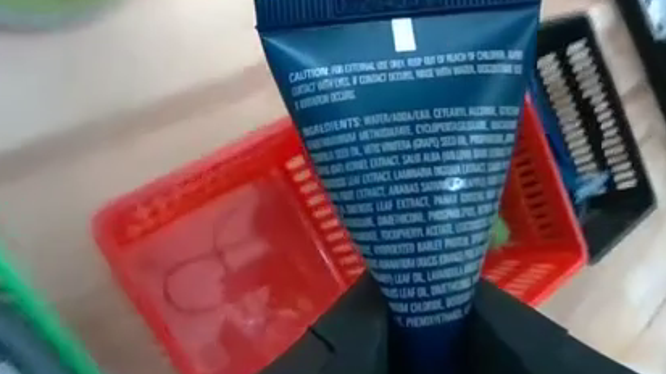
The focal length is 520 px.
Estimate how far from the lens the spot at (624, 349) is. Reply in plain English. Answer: The spot at (624, 349) sits about 40 cm away.
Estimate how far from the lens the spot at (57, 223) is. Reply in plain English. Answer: The spot at (57, 223) sits about 22 cm away.
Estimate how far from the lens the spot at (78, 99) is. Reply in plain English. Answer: The spot at (78, 99) sits about 23 cm away.
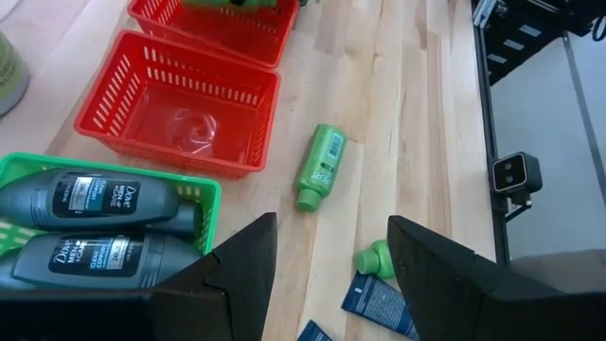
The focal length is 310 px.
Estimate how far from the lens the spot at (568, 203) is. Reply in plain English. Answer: The spot at (568, 203) sits about 174 cm away.
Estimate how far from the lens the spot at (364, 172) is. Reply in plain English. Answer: The spot at (364, 172) sits about 36 cm away.
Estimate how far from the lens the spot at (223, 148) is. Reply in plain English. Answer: The spot at (223, 148) sits about 32 cm away.
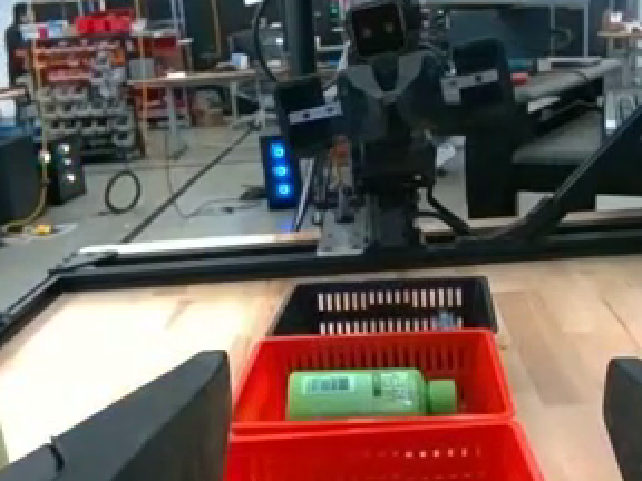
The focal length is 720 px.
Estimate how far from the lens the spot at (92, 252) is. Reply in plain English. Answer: The spot at (92, 252) sits about 69 cm away.
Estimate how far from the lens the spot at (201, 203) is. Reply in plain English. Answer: The spot at (201, 203) sits about 290 cm away.
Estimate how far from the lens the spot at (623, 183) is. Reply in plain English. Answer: The spot at (623, 183) sits about 74 cm away.
